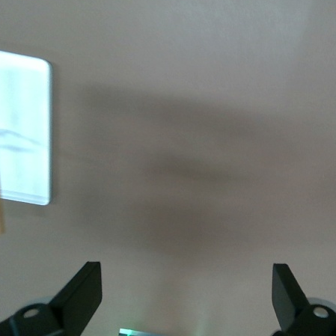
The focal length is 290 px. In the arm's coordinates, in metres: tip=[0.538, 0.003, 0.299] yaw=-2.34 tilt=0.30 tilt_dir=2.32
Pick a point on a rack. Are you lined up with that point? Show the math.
Rack: pixel (25, 127)
Where the gripper would land: (202, 126)
Offset right in the image ≈ -0.273 m
Offset up in the image ≈ 0.004 m
Image right, in the arm's axes = (cos(yaw), sin(yaw)) = (cos(-2.34), sin(-2.34)) = (-0.696, -0.718)
Image up, in the arm's axes = (-sin(yaw), cos(yaw)) = (0.718, -0.696)
Move = offset right × image right + offset up × image up = -0.273 × (-0.696, -0.718) + 0.004 × (0.718, -0.696) = (0.193, 0.193) m
New position = tip + move = (0.538, 0.003) + (0.193, 0.193) = (0.731, 0.196) m
Length of the move = √(0.193² + 0.193²) = 0.273 m
Lined up (within 0.02 m)? 0.273 ≥ 0.02, so no
